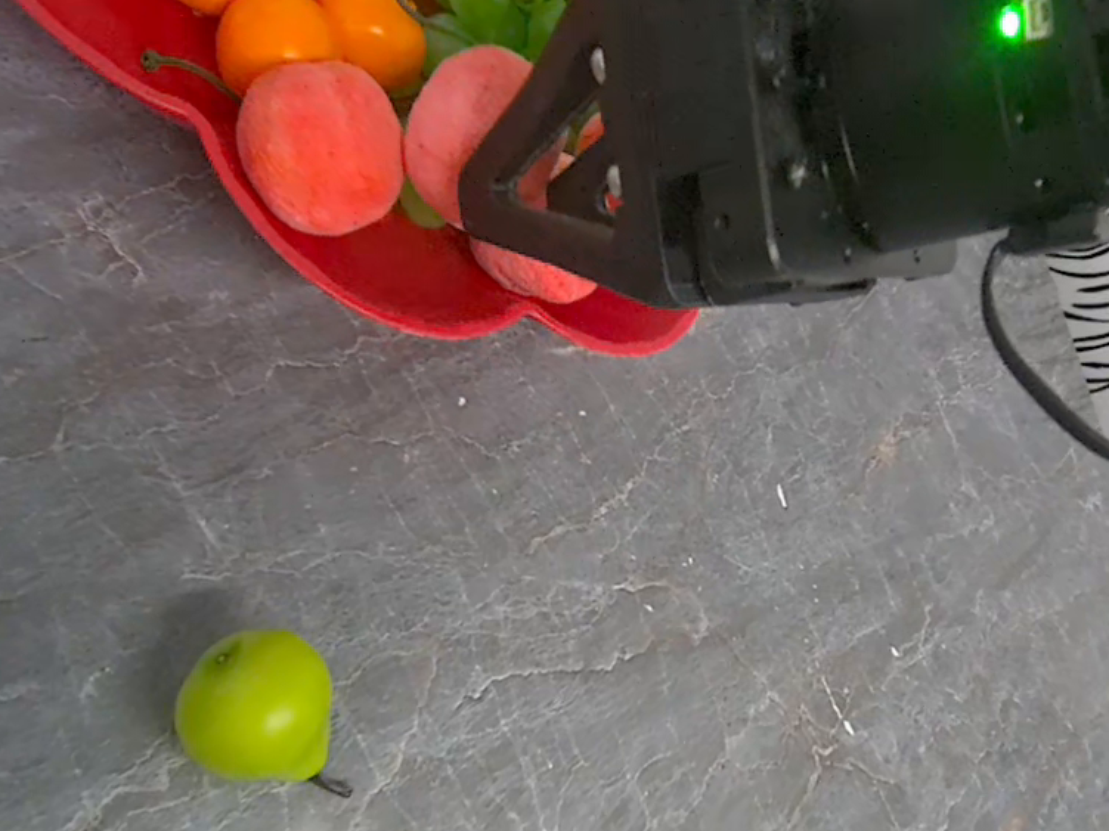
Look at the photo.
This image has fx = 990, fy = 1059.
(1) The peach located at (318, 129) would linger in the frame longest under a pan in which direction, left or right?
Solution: left
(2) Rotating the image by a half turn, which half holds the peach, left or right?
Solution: right
